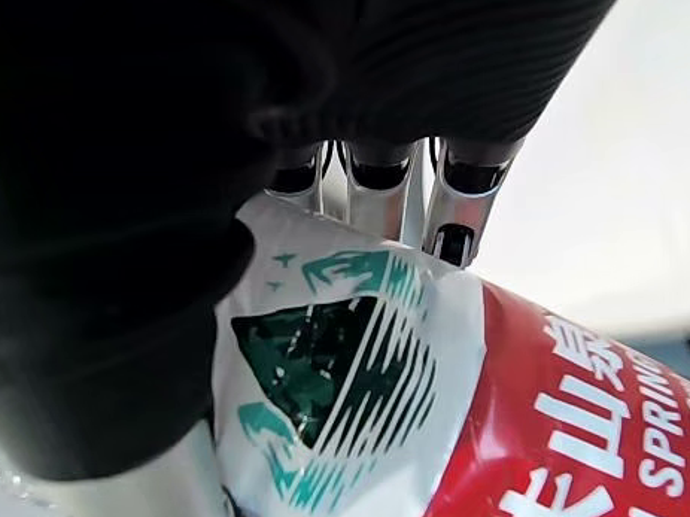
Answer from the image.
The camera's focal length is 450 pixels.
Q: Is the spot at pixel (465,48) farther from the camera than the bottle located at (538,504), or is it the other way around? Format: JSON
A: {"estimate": "bottle located at (538,504)"}
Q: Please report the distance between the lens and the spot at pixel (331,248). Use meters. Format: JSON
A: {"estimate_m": 0.096}
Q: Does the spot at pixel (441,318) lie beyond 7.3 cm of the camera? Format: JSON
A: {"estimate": true}
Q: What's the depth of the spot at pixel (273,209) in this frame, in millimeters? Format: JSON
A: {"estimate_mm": 101}
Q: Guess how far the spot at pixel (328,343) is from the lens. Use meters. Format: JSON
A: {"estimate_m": 0.087}
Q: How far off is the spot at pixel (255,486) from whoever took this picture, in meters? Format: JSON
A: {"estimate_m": 0.084}
